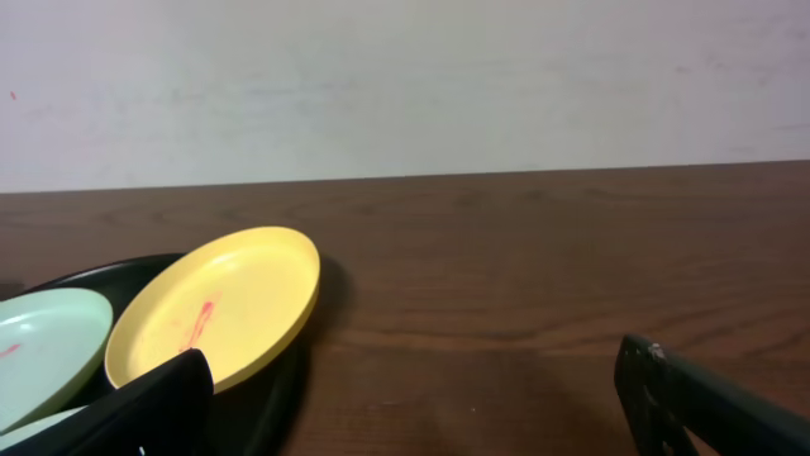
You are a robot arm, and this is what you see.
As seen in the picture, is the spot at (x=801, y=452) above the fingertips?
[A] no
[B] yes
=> A
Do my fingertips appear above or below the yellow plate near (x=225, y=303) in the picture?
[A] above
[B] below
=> B
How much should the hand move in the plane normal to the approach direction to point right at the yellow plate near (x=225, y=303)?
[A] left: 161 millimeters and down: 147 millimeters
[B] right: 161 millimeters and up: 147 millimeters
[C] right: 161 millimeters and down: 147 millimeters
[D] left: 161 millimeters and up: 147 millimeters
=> A
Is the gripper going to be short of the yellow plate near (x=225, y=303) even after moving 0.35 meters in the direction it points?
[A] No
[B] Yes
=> A
